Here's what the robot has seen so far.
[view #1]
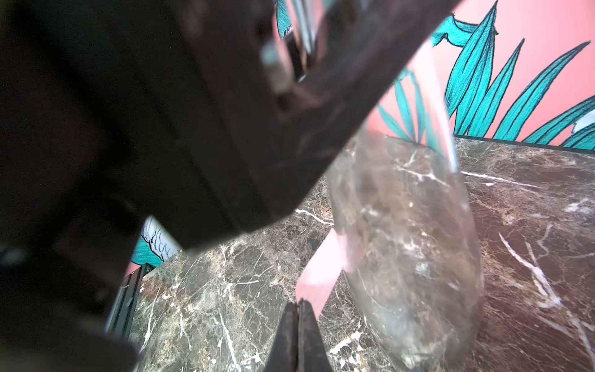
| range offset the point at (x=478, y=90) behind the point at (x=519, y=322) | 0.181 metres |
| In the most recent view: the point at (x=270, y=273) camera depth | 0.352 metres |
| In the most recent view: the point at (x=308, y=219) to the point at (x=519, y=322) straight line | 0.293 metres |
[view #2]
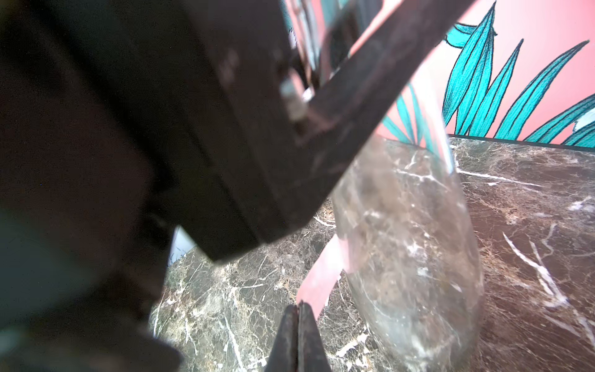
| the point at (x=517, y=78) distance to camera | 0.323 metres |
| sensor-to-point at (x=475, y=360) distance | 0.186 metres |
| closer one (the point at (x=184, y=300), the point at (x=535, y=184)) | The point at (x=535, y=184) |
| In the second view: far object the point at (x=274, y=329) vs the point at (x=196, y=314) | The point at (x=196, y=314) |
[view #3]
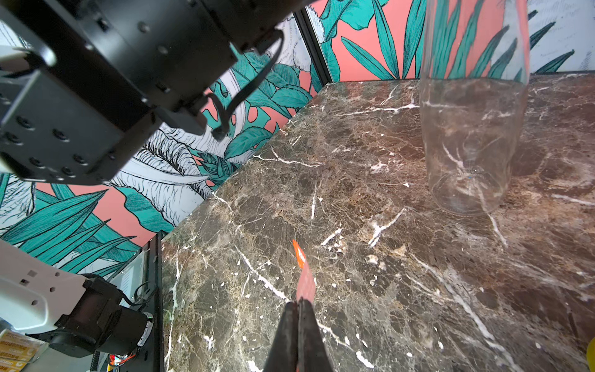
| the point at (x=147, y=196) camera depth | 0.587 metres |
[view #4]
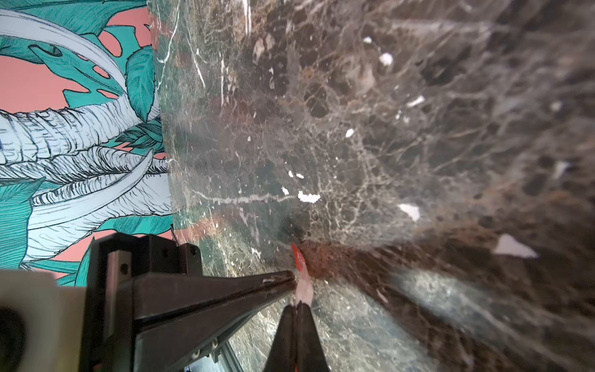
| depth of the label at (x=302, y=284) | 0.123 metres |
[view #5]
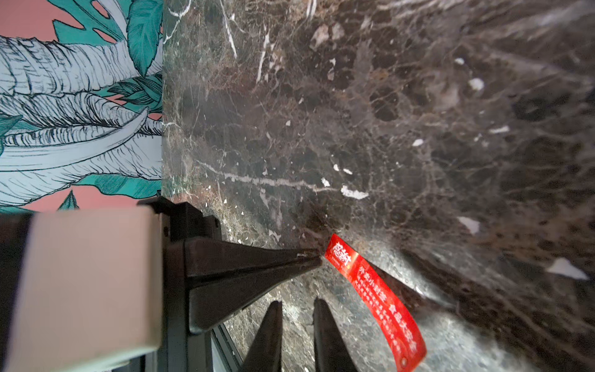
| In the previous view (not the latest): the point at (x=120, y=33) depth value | 0.478 metres |
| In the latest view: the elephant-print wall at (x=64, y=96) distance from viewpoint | 0.428 metres |
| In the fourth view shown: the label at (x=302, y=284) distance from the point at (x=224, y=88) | 0.175 metres |
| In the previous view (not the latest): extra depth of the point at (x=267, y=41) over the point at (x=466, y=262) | 0.067 metres |
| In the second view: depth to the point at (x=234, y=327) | 0.317 metres |
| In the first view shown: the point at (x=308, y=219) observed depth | 0.414 metres |
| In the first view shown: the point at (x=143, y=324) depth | 0.391 metres |
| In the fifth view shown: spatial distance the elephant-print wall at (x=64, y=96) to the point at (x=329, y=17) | 0.580 metres |
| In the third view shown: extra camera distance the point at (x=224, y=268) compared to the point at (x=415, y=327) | 0.189 metres |
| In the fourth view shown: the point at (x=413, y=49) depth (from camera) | 0.071 metres |
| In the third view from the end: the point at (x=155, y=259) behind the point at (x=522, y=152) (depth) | 0.279 metres |
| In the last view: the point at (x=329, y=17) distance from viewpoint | 0.136 metres |
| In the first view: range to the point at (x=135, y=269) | 0.551 metres |
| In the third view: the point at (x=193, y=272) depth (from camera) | 0.433 metres |
